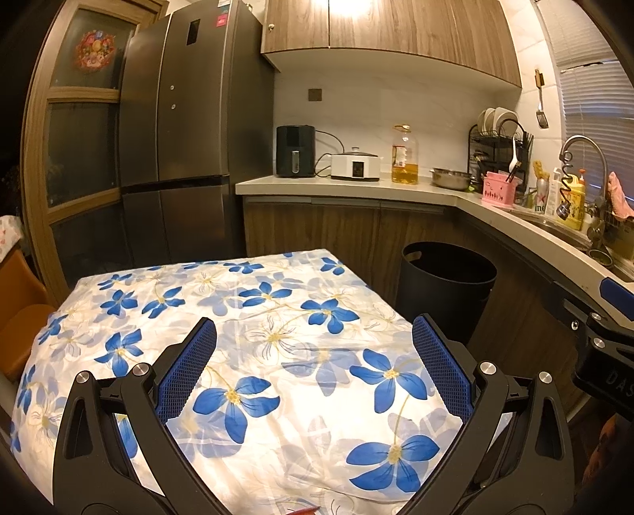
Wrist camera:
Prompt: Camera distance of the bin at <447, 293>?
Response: 37.4 cm

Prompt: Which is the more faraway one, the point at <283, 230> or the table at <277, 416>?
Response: the point at <283, 230>

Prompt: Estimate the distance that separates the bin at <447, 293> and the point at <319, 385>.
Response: 26.8 cm

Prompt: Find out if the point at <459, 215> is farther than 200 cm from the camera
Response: no

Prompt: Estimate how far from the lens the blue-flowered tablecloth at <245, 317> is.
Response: 37.9 cm

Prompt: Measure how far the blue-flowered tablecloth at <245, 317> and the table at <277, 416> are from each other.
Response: 18.8 cm

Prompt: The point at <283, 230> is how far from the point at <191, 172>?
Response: 48.9 cm

